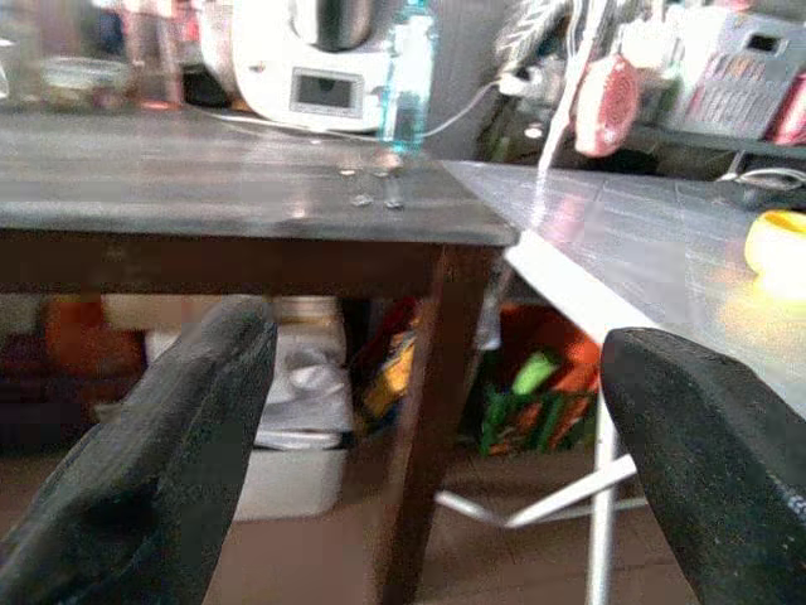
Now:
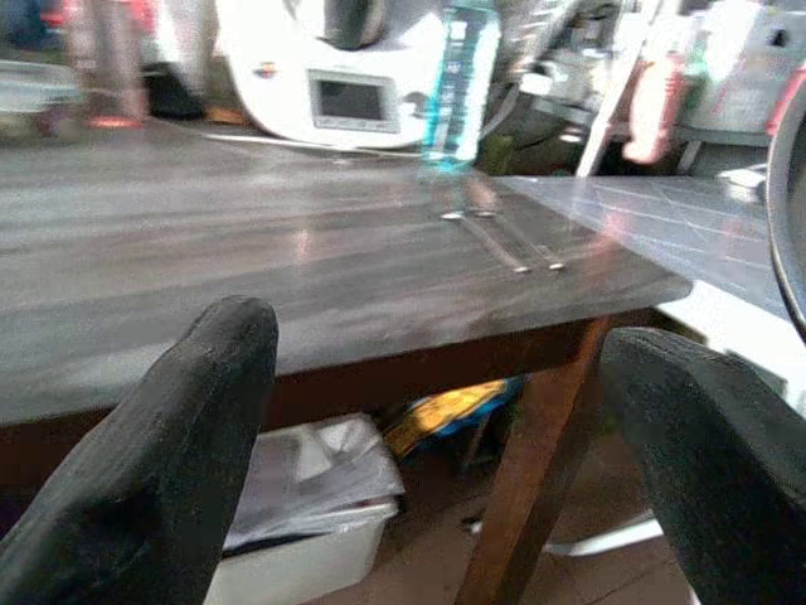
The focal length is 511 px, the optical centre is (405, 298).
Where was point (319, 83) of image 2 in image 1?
[300, 78]
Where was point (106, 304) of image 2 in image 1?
[45, 183]
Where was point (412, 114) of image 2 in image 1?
[376, 104]
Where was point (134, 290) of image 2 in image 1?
[68, 180]
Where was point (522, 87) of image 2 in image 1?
[500, 89]
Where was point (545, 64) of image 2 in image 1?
[529, 69]
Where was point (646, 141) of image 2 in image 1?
[588, 135]
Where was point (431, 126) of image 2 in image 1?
[383, 113]
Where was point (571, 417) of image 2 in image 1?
[431, 346]
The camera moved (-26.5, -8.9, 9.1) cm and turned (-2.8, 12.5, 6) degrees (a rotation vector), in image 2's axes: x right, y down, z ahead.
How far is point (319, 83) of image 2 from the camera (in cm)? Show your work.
Match in image 1: (300, 78)
Lens distortion: small
Corrected for the turn = (300, 78) rotated by (2.8, -12.5, -6) degrees = (145, 48)
Parallax in x = 145 - 319 = -174 px
Pixels from centre = 145 - 405 = -260 px
Depth = (focal length · move right - pixels from centre · move ahead) / parallax = (511 · (-26.5) - (-260) · 9.1) / (-174) = (-13541.5 - (-2366)) / (-174) = -11175.5 / (-174) = 64.2 cm
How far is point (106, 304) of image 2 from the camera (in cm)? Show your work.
Match in image 1: (45, 183)
Lens distortion: small
Corrected for the turn = (45, 183) rotated by (2.8, -12.5, -6) degrees = (-177, 182)
Parallax in x = -177 - 106 = -283 px
Pixels from centre = -177 - 405 = -582 px
Depth = (focal length · move right - pixels from centre · move ahead) / parallax = (511 · (-26.5) - (-582) · 9.1) / (-283) = (-13541.5 - (-5296.2)) / (-283) = -8245.3 / (-283) = 29.1 cm
